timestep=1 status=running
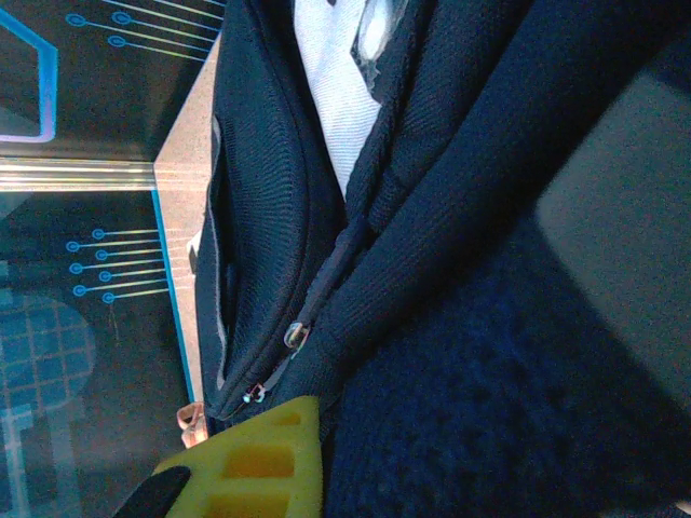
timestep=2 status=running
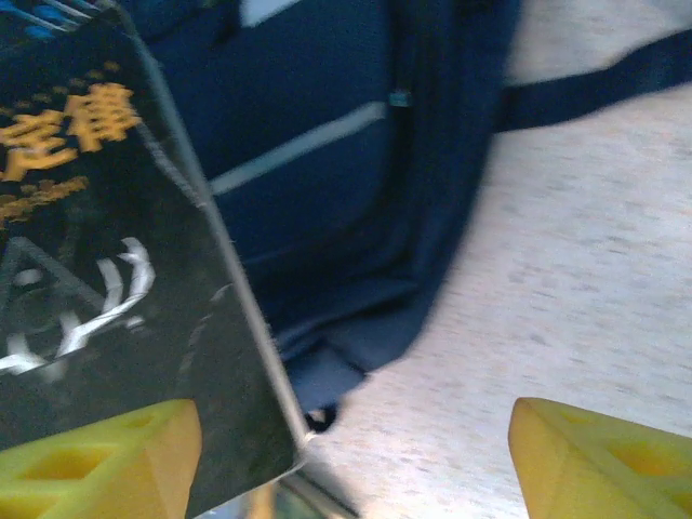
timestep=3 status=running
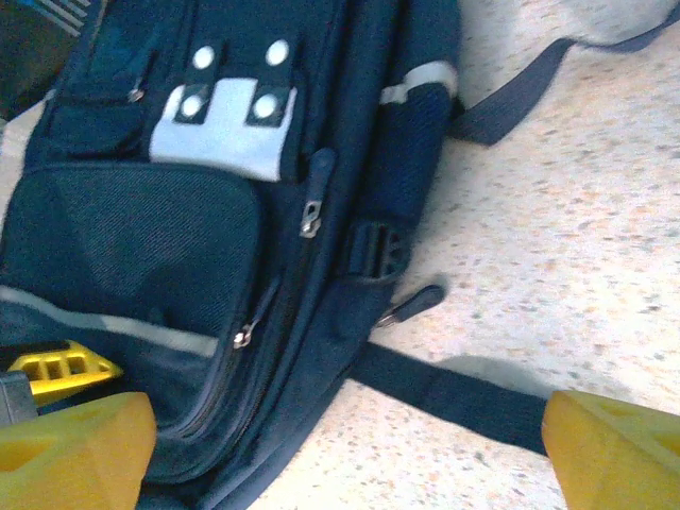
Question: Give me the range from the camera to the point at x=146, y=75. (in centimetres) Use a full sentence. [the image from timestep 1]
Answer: The depth of the point at x=146, y=75 is 51.9 cm.

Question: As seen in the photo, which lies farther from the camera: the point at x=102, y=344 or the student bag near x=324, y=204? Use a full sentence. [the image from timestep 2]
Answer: Looking at the point at x=102, y=344 and the student bag near x=324, y=204, the one further back is the student bag near x=324, y=204.

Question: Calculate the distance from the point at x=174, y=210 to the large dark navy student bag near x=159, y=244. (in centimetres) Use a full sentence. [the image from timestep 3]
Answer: The direct distance between the point at x=174, y=210 and the large dark navy student bag near x=159, y=244 works out to 2.1 cm.

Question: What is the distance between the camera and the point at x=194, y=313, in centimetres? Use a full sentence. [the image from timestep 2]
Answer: Relative to the camera, the point at x=194, y=313 sits at a depth of 16.6 cm.

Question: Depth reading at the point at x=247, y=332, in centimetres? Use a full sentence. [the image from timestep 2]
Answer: Measured from the camera, the point at x=247, y=332 is 16.6 cm away.

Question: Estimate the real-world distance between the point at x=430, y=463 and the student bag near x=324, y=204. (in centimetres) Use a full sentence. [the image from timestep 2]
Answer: The distance separating the point at x=430, y=463 and the student bag near x=324, y=204 is roughly 16.0 cm.

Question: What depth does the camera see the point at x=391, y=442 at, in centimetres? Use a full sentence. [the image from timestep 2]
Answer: The range from the camera to the point at x=391, y=442 is 26.2 cm.

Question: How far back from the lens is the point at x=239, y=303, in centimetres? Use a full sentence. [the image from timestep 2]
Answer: In camera coordinates, the point at x=239, y=303 has a depth of 16.7 cm.

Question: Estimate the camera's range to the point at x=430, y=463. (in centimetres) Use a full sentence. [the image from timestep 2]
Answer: From the lens, the point at x=430, y=463 is about 24.4 cm away.

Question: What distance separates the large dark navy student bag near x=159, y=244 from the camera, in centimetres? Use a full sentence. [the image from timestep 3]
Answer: The picture puts the large dark navy student bag near x=159, y=244 at a depth of 23.4 cm.

